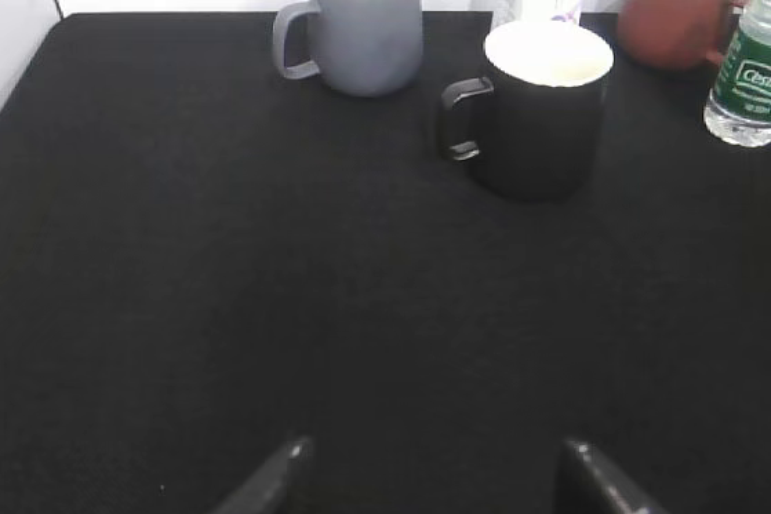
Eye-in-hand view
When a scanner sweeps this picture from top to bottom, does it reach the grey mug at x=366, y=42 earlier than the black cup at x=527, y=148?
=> Yes
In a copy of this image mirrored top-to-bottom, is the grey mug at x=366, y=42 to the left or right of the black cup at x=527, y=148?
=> Left
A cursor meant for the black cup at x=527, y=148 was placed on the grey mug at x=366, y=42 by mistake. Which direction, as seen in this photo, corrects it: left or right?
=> Right
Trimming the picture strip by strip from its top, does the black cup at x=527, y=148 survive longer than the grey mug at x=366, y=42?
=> Yes
